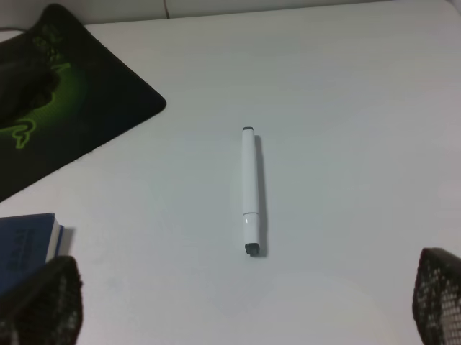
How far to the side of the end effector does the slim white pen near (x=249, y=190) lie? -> Right by 2.4 cm.
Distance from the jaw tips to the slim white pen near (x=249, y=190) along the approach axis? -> About 29.5 cm.
